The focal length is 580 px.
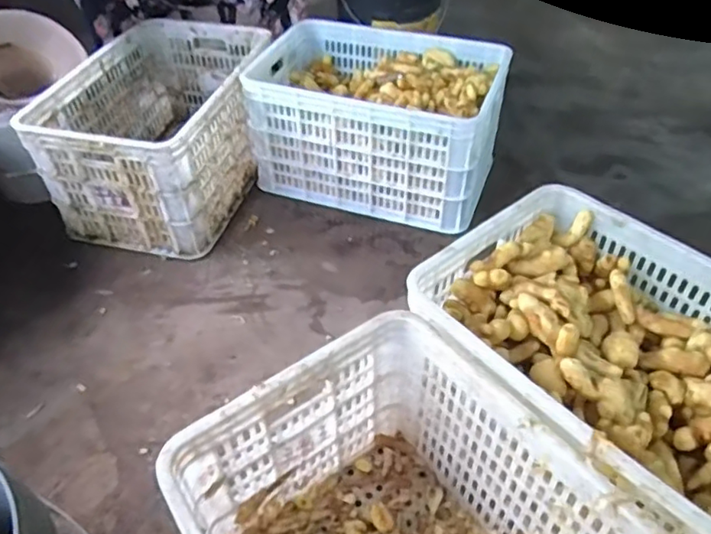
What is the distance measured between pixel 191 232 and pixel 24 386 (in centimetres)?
41.9

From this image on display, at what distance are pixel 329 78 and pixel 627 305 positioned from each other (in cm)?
94.9

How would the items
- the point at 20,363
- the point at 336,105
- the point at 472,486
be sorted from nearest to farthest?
the point at 472,486
the point at 20,363
the point at 336,105

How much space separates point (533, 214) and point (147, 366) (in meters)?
0.726

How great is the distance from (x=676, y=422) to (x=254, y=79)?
3.322 ft

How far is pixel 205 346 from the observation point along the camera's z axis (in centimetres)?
110.3

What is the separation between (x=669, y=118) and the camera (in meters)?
1.738

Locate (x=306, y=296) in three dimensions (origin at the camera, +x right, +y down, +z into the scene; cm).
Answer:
(-10.0, 6.0, 118.6)

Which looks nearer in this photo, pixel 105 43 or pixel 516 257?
pixel 516 257

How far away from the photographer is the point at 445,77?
1336 millimetres

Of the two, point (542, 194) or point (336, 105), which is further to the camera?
point (336, 105)

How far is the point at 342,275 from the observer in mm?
1225

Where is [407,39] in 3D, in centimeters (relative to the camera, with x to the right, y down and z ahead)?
(12.9, -56.9, 146.1)

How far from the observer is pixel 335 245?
1.290m

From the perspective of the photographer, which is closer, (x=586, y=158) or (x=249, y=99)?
(x=249, y=99)

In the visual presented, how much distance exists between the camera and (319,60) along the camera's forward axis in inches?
59.73

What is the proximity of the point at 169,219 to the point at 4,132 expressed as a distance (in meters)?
0.427

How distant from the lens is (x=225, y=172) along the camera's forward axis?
132.9 centimetres

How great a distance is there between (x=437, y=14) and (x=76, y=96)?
3.192 ft

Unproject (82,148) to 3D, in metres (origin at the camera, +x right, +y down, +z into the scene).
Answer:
(-0.531, -0.230, 1.138)

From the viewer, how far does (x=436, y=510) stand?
2.774 ft

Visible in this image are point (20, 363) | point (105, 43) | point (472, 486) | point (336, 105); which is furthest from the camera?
point (105, 43)

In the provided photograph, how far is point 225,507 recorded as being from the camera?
2.479 feet
